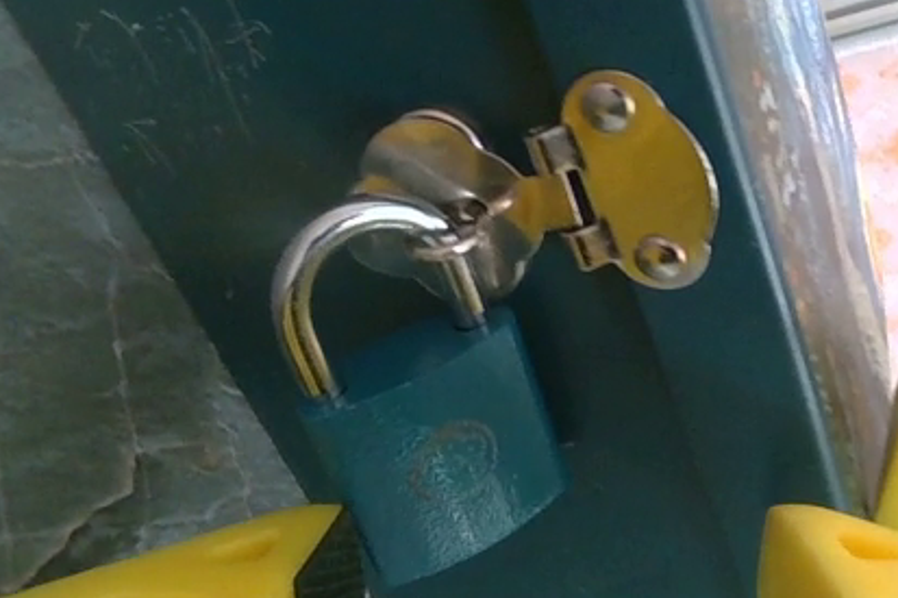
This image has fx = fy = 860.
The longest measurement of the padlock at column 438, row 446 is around 1.6 inches.
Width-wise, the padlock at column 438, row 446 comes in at 0.9 inches.
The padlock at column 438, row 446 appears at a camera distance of 3.5 inches.
